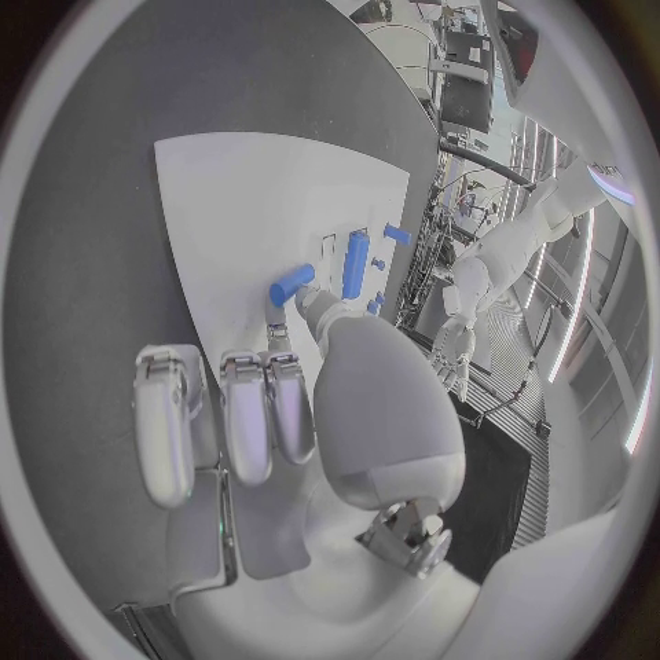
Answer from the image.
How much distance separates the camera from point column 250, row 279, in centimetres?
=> approximately 12.9 centimetres
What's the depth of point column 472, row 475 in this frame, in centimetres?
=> approximately 76.8 centimetres
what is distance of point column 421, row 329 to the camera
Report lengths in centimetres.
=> approximately 82.5 centimetres
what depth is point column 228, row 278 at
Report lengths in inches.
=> approximately 4.5 inches
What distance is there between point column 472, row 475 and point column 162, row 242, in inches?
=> approximately 55.4 inches
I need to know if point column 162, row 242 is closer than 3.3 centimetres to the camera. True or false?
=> false
